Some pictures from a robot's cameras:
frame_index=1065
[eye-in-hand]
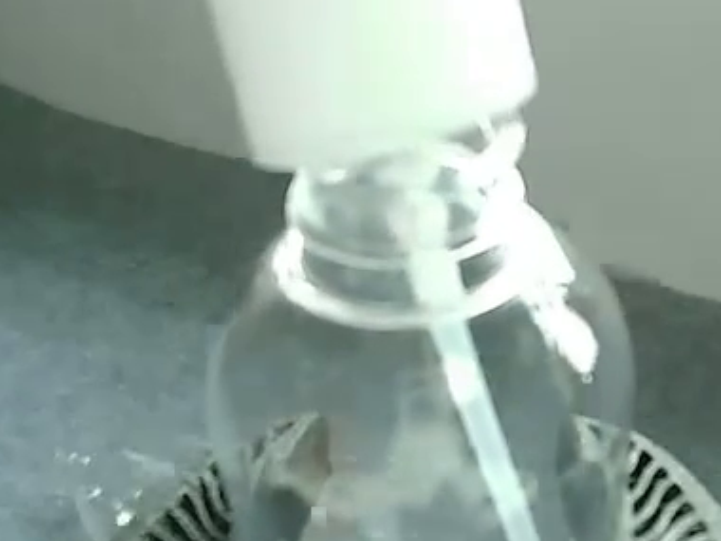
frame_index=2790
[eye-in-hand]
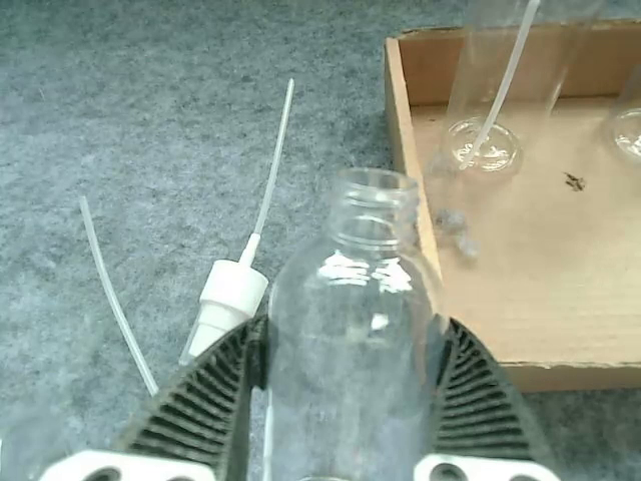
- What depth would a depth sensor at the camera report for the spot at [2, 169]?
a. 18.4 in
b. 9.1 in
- b.
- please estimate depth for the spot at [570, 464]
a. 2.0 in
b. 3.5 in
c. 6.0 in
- c.
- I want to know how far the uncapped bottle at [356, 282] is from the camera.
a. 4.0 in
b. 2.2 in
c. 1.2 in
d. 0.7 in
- a.
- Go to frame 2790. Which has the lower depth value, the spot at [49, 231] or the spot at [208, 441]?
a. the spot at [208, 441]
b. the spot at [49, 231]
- a.
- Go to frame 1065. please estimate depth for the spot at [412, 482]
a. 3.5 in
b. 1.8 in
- a.
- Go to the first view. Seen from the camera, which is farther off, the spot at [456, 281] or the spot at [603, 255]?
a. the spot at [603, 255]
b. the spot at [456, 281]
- a.
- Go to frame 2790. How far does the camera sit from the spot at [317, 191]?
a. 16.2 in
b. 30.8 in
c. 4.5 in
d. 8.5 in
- d.
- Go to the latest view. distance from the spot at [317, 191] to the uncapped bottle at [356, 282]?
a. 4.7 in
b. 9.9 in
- a.
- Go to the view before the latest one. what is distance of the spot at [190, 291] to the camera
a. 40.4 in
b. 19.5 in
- b.
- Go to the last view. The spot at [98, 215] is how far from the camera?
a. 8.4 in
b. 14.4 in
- a.
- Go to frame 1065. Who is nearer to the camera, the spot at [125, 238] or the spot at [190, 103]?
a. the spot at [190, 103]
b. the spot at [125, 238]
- b.
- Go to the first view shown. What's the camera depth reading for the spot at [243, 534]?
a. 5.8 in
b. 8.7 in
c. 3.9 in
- c.
